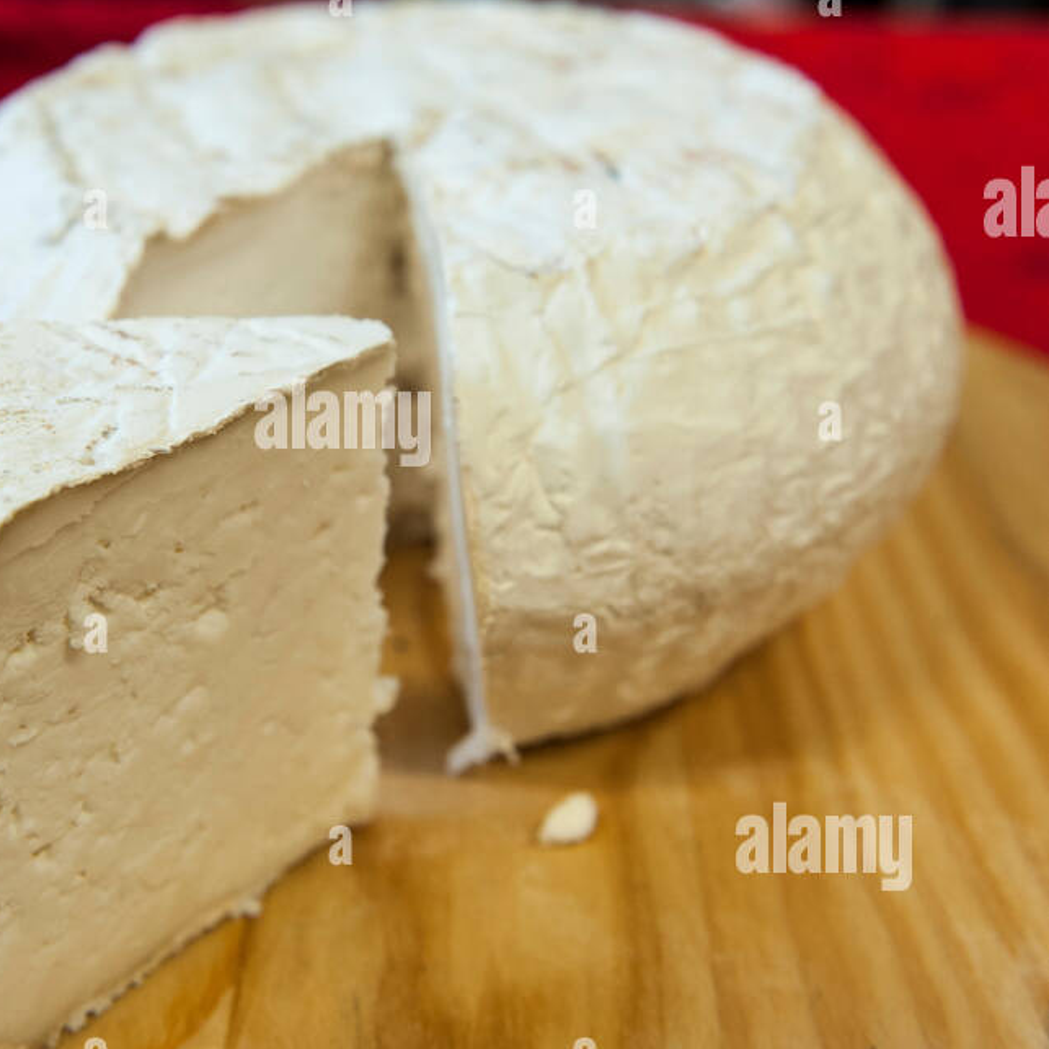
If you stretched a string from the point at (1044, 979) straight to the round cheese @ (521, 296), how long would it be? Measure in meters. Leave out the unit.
0.136

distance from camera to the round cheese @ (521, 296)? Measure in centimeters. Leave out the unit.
43.9

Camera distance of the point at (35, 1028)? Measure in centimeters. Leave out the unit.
41.7

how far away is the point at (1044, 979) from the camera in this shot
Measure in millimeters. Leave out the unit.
429

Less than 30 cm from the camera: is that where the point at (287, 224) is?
no

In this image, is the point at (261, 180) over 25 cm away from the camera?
yes

